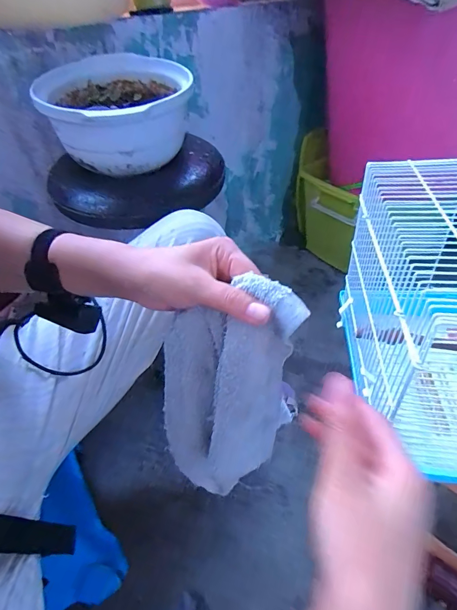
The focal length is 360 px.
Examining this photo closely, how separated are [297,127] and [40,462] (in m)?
1.036

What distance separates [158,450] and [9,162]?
27.92 inches

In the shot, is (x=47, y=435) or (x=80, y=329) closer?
(x=80, y=329)

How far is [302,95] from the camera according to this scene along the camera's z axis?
100.3cm

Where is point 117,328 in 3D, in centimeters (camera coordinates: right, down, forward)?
(-15.7, 3.4, 50.7)

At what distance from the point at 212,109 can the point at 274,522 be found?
3.388ft

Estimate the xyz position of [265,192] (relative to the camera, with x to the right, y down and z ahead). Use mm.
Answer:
(119, -357, 1142)

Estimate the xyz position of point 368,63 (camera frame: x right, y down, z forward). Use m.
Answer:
(0.377, -0.653, 0.971)

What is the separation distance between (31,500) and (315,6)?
113.0 centimetres

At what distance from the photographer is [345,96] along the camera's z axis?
3.556ft

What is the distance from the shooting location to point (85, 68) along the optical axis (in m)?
0.661

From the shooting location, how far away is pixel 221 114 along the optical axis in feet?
3.362

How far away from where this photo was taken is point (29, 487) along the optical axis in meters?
0.405

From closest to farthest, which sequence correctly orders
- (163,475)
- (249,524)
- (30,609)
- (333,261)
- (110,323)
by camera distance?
(30,609)
(110,323)
(249,524)
(163,475)
(333,261)

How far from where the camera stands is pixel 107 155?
576mm

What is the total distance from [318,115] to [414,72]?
0.818 ft

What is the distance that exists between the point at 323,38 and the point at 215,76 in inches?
11.28

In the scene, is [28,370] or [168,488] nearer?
[28,370]

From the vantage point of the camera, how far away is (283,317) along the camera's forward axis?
0.258 m

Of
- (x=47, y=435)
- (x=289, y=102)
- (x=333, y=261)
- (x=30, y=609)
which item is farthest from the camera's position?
(x=333, y=261)

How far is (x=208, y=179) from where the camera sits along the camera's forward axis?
66.2cm

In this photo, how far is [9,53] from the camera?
0.685 metres

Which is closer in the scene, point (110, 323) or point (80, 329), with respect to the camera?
point (80, 329)
